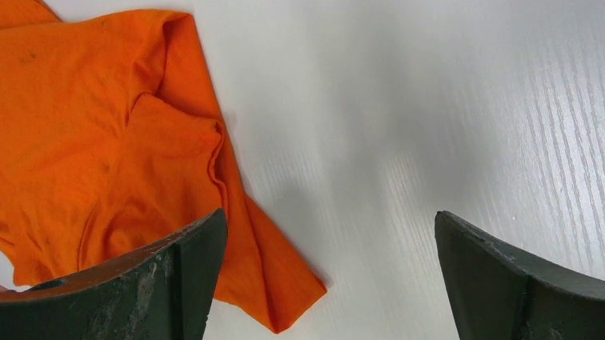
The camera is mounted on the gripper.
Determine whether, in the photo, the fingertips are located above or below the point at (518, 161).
The fingertips appear below the point at (518, 161) in the photo.
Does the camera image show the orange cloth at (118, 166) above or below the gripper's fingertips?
In the camera image, the orange cloth at (118, 166) is above the gripper's fingertips.
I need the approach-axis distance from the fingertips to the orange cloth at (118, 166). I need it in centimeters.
Around 10.4 centimeters forward.
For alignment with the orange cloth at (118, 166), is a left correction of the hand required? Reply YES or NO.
YES.
